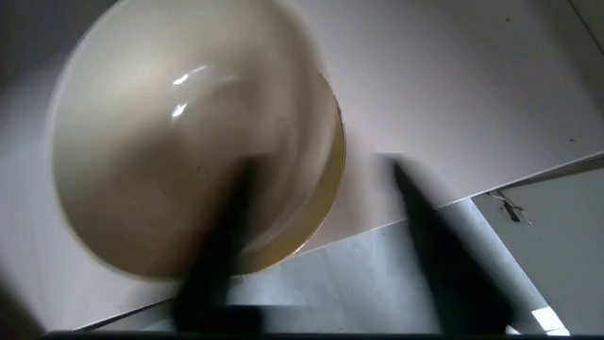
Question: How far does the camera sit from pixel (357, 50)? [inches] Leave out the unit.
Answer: 7.7

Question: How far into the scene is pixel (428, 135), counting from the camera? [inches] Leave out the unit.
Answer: 7.1

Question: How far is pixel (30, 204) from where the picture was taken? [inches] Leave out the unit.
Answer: 10.3

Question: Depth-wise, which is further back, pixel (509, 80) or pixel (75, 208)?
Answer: pixel (509, 80)

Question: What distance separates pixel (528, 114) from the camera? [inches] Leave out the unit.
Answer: 6.7

